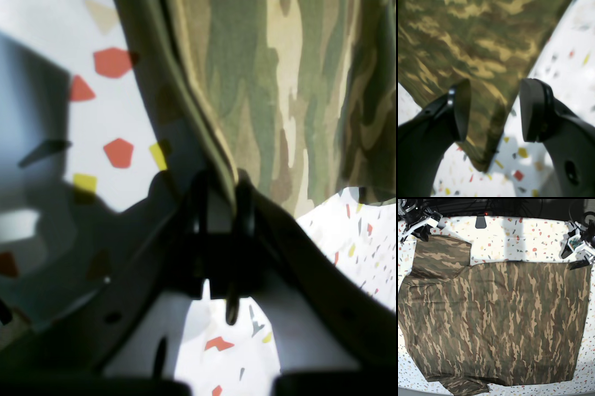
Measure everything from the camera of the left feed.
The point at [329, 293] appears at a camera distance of 6 cm.
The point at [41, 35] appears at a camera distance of 9 cm.
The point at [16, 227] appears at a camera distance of 10 cm.
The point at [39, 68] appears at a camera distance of 9 cm.
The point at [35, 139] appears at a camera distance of 9 cm.
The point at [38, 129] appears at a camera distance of 9 cm.
